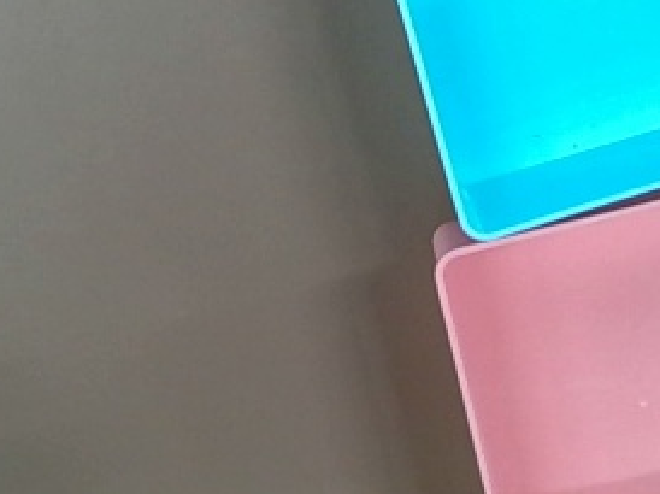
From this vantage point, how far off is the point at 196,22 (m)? Looks like 0.574 metres.
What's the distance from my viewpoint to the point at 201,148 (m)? 0.593 metres.
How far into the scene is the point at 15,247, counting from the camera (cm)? The depth is 60.7 centimetres.
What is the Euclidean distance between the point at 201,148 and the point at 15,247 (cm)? Best guess: 13.9 centimetres.
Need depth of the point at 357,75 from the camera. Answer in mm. It's about 583 millimetres away.
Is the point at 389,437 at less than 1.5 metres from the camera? yes
